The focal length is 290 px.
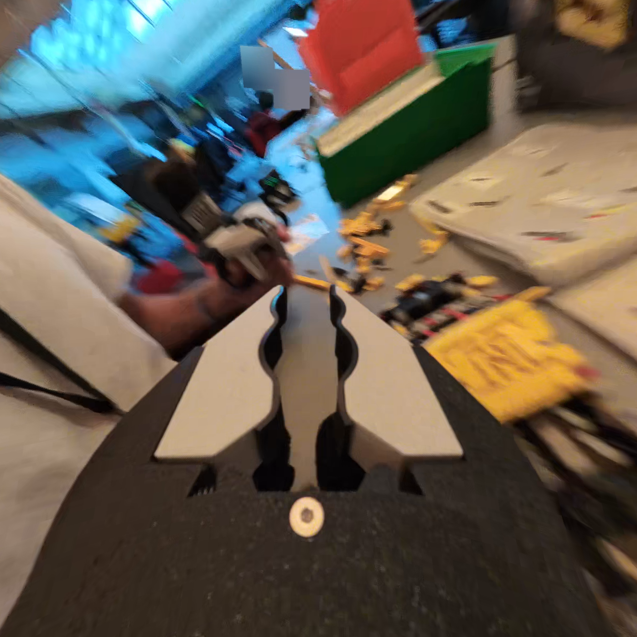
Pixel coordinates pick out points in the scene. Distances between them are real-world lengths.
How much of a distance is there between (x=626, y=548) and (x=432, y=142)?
52.4 centimetres

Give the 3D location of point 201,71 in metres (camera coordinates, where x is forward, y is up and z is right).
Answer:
(4.752, 4.132, -1.962)

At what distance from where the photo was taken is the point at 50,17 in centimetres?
323.5

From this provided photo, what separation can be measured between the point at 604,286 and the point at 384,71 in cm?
95.9

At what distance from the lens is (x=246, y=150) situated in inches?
186.05

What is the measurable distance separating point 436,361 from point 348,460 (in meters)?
0.165

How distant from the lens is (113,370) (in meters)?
0.301

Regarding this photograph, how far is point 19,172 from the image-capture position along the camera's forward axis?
389.3 centimetres

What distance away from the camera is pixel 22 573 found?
190mm

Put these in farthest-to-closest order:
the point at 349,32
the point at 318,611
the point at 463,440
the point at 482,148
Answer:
the point at 349,32, the point at 482,148, the point at 463,440, the point at 318,611

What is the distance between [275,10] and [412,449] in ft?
22.243

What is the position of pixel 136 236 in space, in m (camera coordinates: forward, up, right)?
(3.748, 1.088, -2.421)

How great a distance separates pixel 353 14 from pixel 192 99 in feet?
18.121

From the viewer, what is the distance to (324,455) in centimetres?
23.5

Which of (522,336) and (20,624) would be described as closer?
(20,624)

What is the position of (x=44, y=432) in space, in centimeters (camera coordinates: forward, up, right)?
(22.2, -9.1, -21.8)

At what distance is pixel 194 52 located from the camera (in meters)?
4.592

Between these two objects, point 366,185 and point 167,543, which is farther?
point 366,185

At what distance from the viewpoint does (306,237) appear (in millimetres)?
546

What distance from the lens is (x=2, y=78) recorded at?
11.551 feet

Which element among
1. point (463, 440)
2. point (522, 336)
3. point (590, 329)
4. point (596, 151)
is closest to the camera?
point (463, 440)

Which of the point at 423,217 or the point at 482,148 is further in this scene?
the point at 482,148

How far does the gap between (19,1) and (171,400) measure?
5698mm
